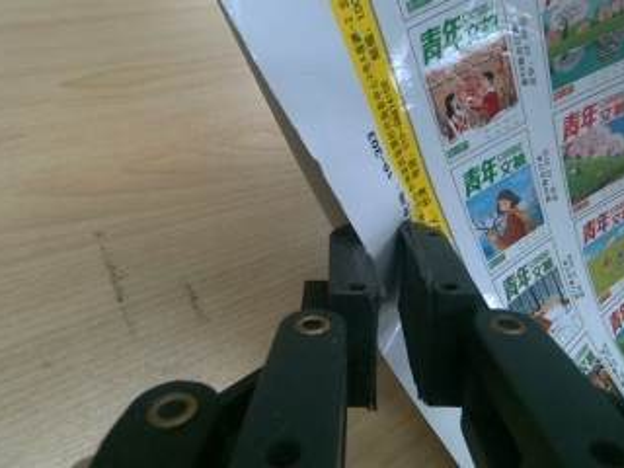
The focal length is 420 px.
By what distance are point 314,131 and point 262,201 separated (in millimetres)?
100

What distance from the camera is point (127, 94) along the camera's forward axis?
195 millimetres

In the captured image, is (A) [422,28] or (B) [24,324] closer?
(A) [422,28]

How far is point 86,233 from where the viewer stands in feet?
0.51

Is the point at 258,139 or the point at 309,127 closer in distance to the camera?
the point at 309,127

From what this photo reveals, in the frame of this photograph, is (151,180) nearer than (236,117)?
Yes

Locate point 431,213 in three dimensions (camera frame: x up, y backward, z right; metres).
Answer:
(0.005, -0.101, 0.029)

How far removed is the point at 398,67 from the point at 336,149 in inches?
0.93

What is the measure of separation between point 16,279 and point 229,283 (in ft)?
0.22

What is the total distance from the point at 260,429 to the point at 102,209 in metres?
0.14

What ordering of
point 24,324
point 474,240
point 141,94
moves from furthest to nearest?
point 141,94, point 24,324, point 474,240

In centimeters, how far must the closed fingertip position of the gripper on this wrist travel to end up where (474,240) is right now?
2.8

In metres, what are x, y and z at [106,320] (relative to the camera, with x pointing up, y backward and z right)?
(-0.028, -0.139, -0.065)

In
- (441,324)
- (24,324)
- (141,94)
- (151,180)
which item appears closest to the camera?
(441,324)

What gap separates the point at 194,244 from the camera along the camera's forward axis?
160 millimetres

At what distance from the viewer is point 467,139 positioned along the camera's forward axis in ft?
0.33

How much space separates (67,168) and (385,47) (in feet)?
0.45

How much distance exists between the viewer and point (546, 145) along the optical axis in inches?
4.73

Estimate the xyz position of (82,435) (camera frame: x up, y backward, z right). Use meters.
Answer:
(-0.056, -0.121, -0.063)

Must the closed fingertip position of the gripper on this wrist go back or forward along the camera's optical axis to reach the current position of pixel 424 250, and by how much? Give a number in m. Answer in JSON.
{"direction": "back", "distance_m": 0.030}

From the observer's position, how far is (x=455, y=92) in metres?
0.10

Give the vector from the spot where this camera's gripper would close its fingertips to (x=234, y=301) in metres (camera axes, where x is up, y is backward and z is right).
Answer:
(-0.016, -0.039, -0.044)

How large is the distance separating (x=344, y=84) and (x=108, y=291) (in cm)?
10.8

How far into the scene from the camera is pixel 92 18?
0.22 meters

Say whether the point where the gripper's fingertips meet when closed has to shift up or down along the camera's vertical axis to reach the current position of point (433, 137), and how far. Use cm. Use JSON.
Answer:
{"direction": "up", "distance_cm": 3.0}

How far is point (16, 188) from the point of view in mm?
159

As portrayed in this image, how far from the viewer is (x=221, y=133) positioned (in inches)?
7.62
